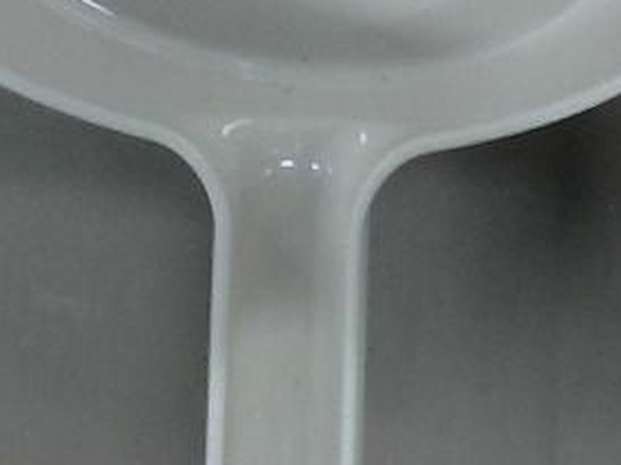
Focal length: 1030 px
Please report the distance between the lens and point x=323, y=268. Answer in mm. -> 240 mm.
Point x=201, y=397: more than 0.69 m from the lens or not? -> no
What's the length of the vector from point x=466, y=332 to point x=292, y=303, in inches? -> Around 2.4 in.
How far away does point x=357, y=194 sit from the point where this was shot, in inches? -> I'd say 9.4 in.
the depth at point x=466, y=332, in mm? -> Close to 279 mm.
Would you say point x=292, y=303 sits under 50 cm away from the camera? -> yes
